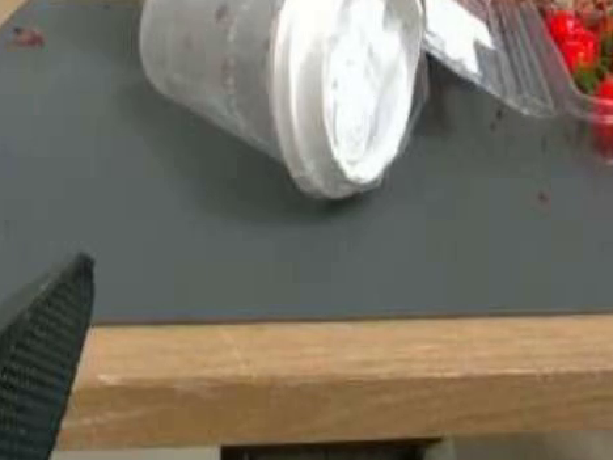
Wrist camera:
- In three-dimensional space, how far apart are the surface at (28, 140) and the surface at (482, 122) (inches)? Spell it out.
- Ten inches.
- In three-dimensional space, how far apart are the surface at (556, 109) and the surface at (608, 320) (inches)? Spell it out.
- Five inches.
- In three-dimensional space, how far apart are the surface at (274, 24) and the surface at (445, 126) (inches)? Spell it out.
- Six inches.
- Distance of the surface at (445, 126) from the lens (inches)? Spell it out.
- Fifteen inches.
- Estimate the camera's range to the surface at (350, 29). In inches, please. Spell it out.
- Ten inches.
- the depth at the surface at (274, 24) (inches)? Spell it out.
- Ten inches.
